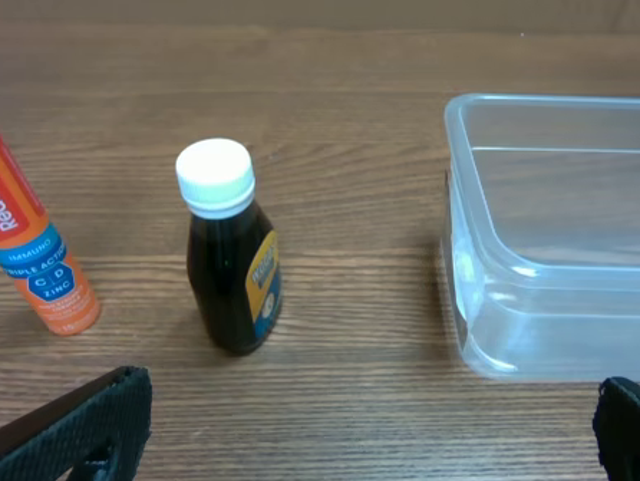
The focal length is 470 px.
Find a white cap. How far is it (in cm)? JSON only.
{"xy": [215, 175], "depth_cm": 18.0}
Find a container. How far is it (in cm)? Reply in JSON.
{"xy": [610, 285], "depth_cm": 17.2}
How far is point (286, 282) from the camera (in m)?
0.285
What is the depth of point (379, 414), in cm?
22.9
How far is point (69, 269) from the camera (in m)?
0.232
